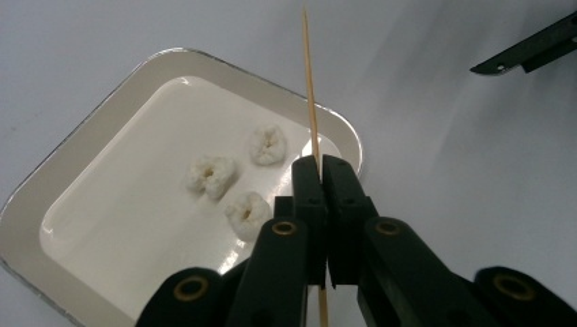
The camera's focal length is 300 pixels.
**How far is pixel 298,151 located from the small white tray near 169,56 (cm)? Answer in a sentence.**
That's roughly 10.4 cm.

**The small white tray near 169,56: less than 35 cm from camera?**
yes

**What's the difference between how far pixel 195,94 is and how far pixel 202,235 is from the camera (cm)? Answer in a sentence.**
It's 3.7 cm deeper.

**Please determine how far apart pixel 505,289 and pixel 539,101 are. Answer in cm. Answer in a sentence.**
I'd say 19.1 cm.

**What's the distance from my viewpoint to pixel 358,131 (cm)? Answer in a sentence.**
I'd estimate 18.4 cm.

